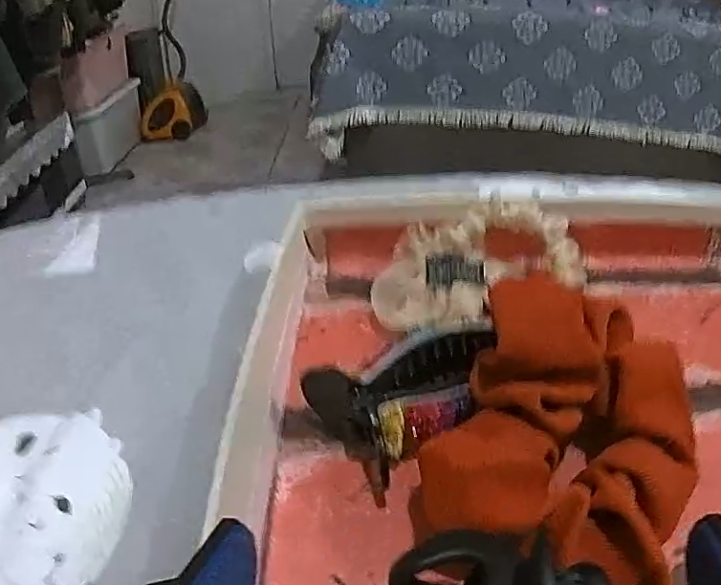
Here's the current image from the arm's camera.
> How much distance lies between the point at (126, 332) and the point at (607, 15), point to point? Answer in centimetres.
~141.6 cm
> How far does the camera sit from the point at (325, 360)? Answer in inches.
~9.0 in
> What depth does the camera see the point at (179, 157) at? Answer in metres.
~2.640 m
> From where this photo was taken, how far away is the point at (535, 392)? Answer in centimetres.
~15.3 cm
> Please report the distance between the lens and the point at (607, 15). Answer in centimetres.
~126.4 cm
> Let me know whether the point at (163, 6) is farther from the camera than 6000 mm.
no
